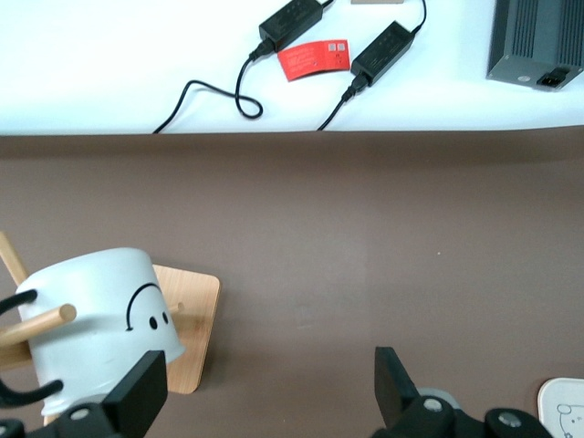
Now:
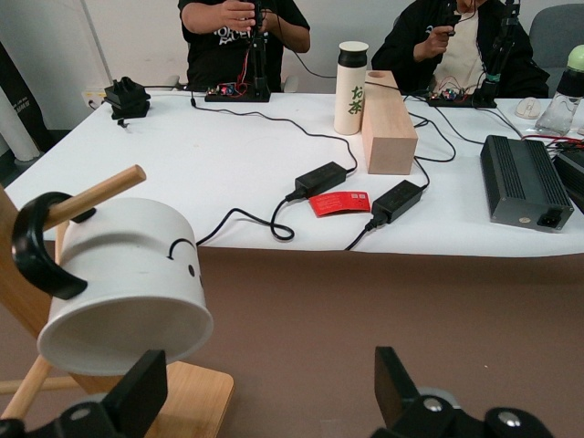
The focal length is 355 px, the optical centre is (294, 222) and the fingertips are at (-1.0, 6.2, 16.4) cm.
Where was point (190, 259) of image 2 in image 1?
[150, 309]
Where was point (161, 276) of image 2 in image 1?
[126, 356]
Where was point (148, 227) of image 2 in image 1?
[97, 304]
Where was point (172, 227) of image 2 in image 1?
[123, 285]
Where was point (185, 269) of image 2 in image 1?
[147, 328]
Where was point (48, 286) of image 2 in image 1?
[28, 402]
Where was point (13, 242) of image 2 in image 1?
out of view
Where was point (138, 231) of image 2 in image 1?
[89, 314]
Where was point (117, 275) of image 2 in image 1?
[86, 371]
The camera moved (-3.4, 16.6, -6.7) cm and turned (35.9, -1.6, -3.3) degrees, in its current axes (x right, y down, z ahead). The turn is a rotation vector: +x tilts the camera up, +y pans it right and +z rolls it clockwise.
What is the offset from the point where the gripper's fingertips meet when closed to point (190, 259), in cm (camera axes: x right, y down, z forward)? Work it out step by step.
In image 1: (150, 309)
Lens distortion: small
With the camera's turn undone = (150, 309) rotated by (-35.9, 1.6, 3.3) degrees = (80, 620)
Shift in y = 620 − 259 = 361 px
Pixels from centre = 620 − 222 = 398 px
Depth = (focal length × move down − pixels from centre × move ahead) ÷ shift = (355 × 16.6 − 398 × (-6.7)) ÷ 361 = (5893 − (-2666.6)) ÷ 361 = 8559.6 ÷ 361 = 23.7 cm
Right of the camera = (x − centre x) × depth ÷ focal length = (190 − 294) × 23.7 ÷ 355 = -6.9 cm
Down from the camera = (y − centre y) × depth ÷ focal length = (259 − 222) × 23.7 ÷ 355 = 2.5 cm
From the fingertips = (right, down, depth) − fingertips = (-6.9, 2.5, 23.7) − (-1.0, 6.2, 16.4) = (-5.9, -3.7, 7.3) cm
Would closing now pinch that exact spot? no
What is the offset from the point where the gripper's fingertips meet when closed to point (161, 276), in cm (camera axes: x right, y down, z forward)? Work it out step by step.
In image 1: (126, 356)
Lens distortion: small
With the camera's turn undone = (126, 356) rotated by (-35.9, 1.6, 3.3) degrees = (10, 729)
Shift in y = 729 − 276 = 453 px
Pixels from centre = 729 − 222 = 507 px
Depth = (focal length × move down − pixels from centre × move ahead) ÷ shift = (355 × 16.6 − 507 × (-6.7)) ÷ 453 = (5893 − (-3396.9)) ÷ 453 = 9289.9 ÷ 453 = 20.5 cm
Right of the camera = (x − centre x) × depth ÷ focal length = (161 − 294) × 20.5 ÷ 355 = -7.7 cm
Down from the camera = (y − centre y) × depth ÷ focal length = (276 − 222) × 20.5 ÷ 355 = 3.1 cm
From the fingertips = (right, down, depth) − fingertips = (-7.7, 3.1, 20.5) − (-1.0, 6.2, 16.4) = (-6.7, -3.1, 4.1) cm
Would closing now pinch that exact spot? no
